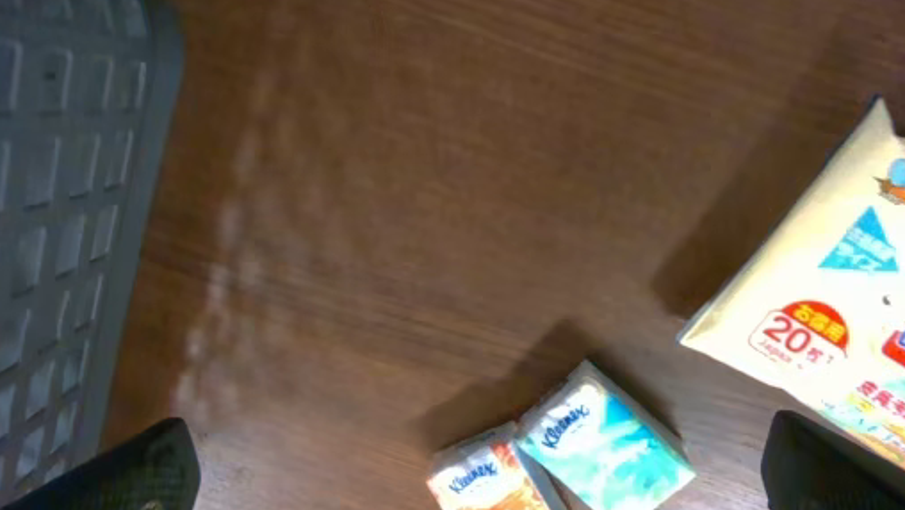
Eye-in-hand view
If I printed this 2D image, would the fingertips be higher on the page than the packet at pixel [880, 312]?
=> No.
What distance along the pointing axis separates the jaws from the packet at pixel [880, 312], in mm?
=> 142 millimetres.
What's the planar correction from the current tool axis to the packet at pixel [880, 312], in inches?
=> 6.9 inches right, 2.6 inches down.
